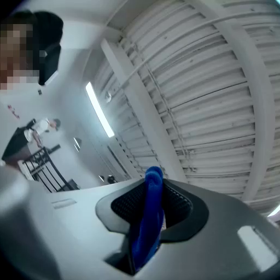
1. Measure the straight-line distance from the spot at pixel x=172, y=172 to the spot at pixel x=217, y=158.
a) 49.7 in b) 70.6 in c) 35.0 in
c) 35.0 in
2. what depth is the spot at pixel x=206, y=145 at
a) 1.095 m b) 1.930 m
a) 1.095 m
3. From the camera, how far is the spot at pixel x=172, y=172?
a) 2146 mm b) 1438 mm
b) 1438 mm
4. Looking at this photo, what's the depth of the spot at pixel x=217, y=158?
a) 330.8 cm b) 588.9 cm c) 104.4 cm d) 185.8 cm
c) 104.4 cm
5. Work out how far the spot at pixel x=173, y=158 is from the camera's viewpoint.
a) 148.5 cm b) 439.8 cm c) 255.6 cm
a) 148.5 cm
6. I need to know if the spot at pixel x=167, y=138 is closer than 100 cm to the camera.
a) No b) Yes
a) No
